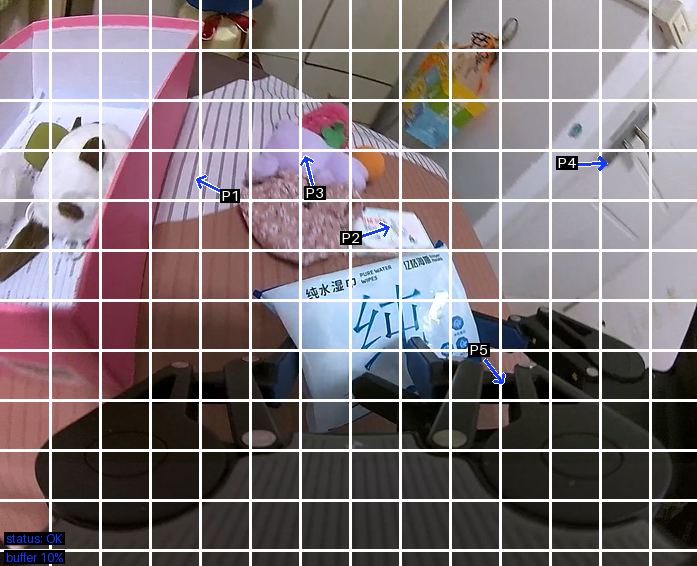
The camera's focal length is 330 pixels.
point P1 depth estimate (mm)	253
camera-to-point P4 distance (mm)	572
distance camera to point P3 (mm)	275
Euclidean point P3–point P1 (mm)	97
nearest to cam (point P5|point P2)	point P5
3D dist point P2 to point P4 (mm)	673
